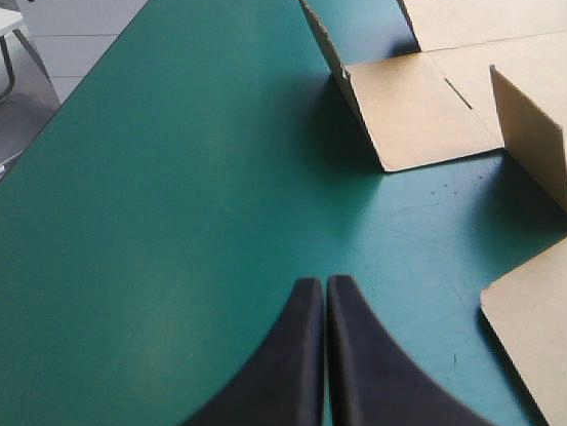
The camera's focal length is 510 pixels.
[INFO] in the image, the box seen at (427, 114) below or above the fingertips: above
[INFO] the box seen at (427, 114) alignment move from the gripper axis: 10.0 centimeters right, 3.6 centimeters down
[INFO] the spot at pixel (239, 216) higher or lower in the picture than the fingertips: higher
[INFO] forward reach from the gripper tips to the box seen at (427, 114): 35.5 centimeters
